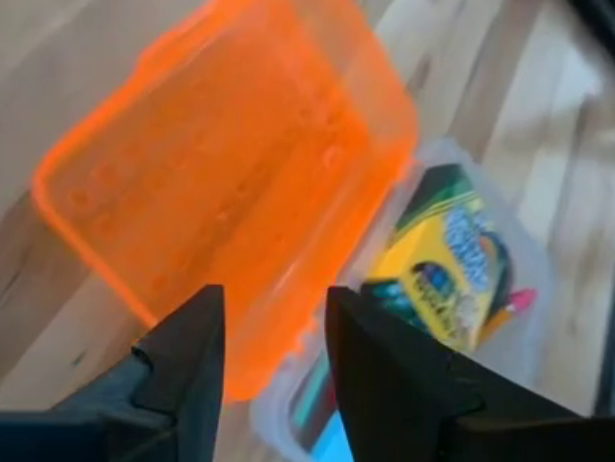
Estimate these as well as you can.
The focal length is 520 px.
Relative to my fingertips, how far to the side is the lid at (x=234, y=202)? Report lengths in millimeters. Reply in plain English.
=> Laterally, the lid at (x=234, y=202) lies away from the gripper tips by 12 mm left.
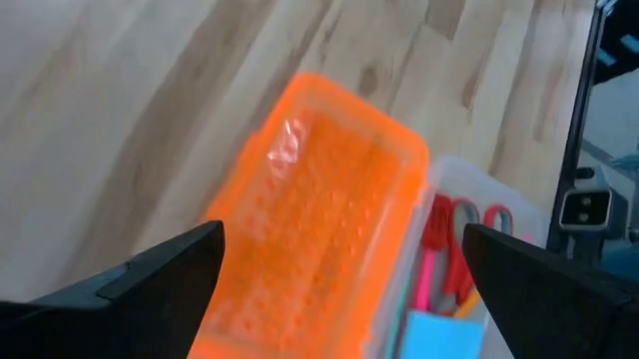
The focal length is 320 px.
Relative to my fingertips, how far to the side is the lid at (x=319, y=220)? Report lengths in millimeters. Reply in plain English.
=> Laterally, the lid at (x=319, y=220) lies away from the gripper tips by 12 mm left.
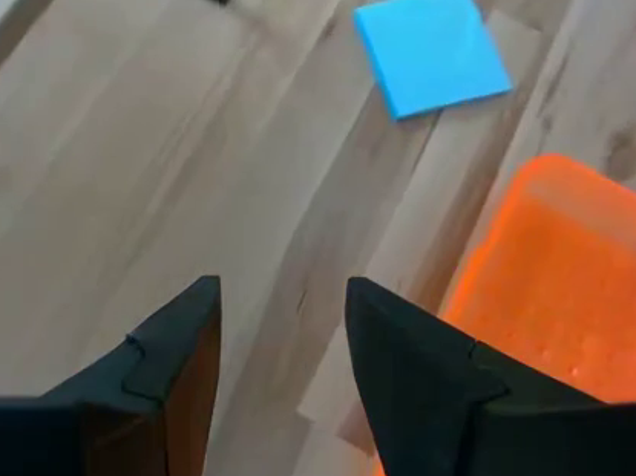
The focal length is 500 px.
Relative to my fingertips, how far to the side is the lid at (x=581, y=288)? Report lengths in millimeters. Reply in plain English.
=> Laterally, the lid at (x=581, y=288) lies away from the gripper tips by 173 mm right.
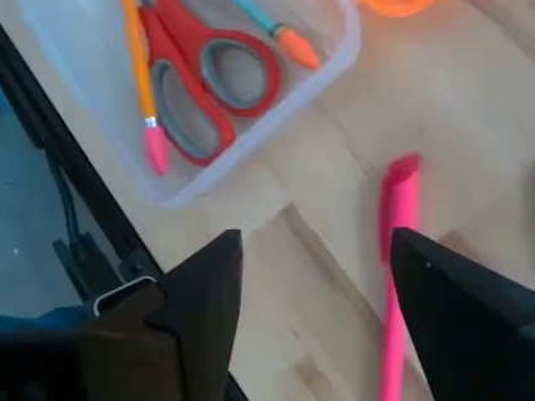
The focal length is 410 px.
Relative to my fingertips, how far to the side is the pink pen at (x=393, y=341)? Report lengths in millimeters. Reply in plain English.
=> Laterally, the pink pen at (x=393, y=341) lies away from the gripper tips by 43 mm right.
